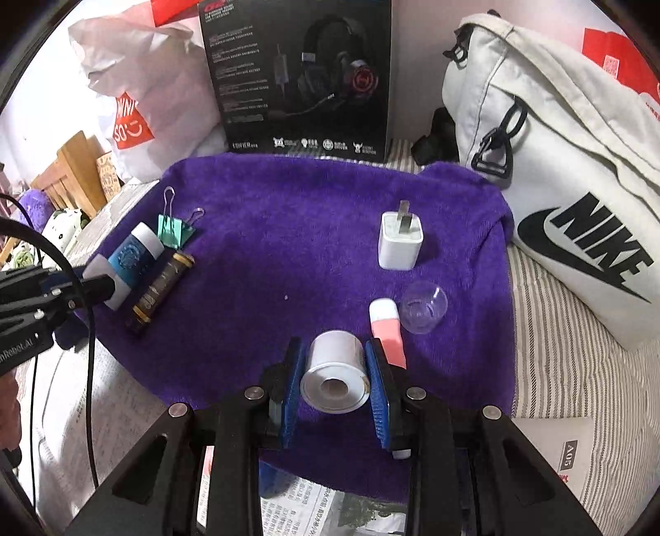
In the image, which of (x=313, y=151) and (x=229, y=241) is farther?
(x=313, y=151)

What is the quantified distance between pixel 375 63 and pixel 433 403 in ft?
0.858

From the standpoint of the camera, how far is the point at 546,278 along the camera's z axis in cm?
16.6

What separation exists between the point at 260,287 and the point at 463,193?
168 millimetres

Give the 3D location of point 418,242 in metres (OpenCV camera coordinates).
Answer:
(0.051, -0.023, 0.150)

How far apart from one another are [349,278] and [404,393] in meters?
0.101

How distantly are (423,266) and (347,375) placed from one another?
0.106m

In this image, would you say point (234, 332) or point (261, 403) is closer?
point (261, 403)

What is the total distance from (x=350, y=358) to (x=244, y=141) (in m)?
0.305

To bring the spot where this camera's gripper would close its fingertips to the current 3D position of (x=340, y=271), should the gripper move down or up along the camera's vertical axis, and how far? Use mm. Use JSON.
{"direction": "up", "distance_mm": 42}

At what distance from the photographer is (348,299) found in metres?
0.160

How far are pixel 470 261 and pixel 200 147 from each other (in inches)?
13.68

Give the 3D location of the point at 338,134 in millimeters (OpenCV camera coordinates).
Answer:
(4, -161, 247)

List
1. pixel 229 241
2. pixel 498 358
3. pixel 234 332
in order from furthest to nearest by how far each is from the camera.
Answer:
pixel 229 241, pixel 234 332, pixel 498 358

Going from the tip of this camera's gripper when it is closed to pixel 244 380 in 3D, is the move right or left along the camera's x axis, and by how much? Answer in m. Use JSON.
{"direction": "left", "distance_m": 0.053}

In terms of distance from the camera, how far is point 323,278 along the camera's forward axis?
0.170 metres

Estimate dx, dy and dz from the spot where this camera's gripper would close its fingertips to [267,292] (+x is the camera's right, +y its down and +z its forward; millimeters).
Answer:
(-47, -29, 37)

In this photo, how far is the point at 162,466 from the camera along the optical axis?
0.131 feet

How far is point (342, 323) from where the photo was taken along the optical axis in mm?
151

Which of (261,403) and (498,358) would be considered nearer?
(261,403)

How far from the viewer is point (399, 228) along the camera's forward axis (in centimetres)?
15.3

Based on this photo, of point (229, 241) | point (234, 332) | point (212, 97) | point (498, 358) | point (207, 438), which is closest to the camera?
point (207, 438)

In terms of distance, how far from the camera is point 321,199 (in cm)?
21.3

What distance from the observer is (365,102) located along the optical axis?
0.207 metres

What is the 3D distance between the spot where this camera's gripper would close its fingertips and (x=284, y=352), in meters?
0.034

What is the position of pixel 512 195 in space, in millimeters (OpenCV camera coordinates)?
(135, -65, 151)

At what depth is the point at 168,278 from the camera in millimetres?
166
